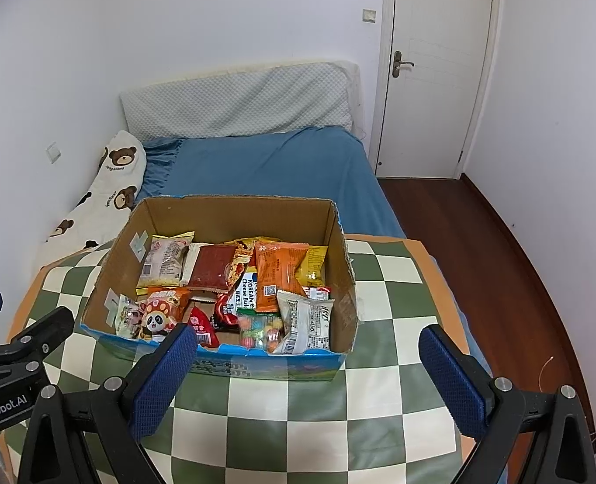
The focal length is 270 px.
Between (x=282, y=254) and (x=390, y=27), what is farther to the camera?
(x=390, y=27)

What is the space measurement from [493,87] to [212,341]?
2.214 metres

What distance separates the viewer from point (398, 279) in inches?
17.34

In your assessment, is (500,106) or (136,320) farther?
(500,106)

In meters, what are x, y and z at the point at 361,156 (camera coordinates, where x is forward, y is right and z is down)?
(1.378, 0.336, -0.463)

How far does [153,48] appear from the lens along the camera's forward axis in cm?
115.1

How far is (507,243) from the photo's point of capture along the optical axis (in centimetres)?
151.2

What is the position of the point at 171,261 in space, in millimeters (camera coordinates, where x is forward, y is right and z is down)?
(408, -208, 31)

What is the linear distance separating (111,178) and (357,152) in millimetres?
1316

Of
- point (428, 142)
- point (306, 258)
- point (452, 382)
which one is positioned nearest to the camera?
point (452, 382)

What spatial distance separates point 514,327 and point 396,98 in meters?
1.603

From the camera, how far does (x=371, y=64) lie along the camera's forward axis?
4.553ft

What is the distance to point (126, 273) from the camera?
367 millimetres

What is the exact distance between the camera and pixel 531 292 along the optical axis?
1217mm

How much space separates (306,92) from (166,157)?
36.19 inches

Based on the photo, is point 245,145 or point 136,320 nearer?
point 136,320

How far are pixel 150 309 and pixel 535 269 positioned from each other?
201.5cm

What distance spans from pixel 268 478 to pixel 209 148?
1.550 m

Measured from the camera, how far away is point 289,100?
4.866 feet

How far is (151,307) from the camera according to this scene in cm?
34.4

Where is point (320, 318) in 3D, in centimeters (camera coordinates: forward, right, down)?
(35.9, 3.1, 10.5)

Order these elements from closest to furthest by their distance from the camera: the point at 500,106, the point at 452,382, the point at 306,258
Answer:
the point at 452,382 → the point at 306,258 → the point at 500,106

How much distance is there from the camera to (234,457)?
0.258 metres
